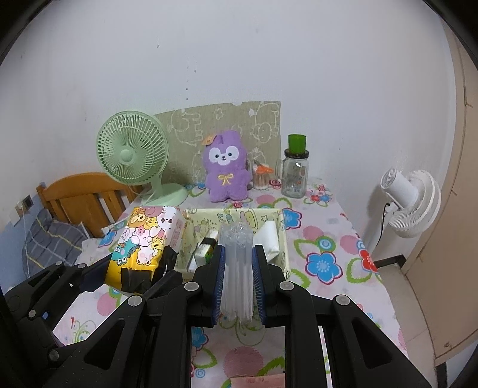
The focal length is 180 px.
Q: Would the light green desk fan have to move rightward in the image to sit directly above or below the purple plush toy?
A: yes
Q: If this picture were projected onto a screen, which side would the tissue pack be on for the audience in front: right or left?
A: left
Q: If the image is revealed gradually from the bottom up, which of the tissue pack or the light green desk fan appears first?
A: the tissue pack
Q: If the green lid tows the light green desk fan behind it, which way is the pair heading in the image, left or right?
A: right
Q: Of the statements the tissue pack is nearer or the purple plush toy is nearer, regarding closeness to the lens, which one holds?
A: the tissue pack is nearer
Q: If things can only be pushed leftward in the camera's view, which of the tissue pack or the purple plush toy should be pushed to widen the gap between them?
A: the tissue pack
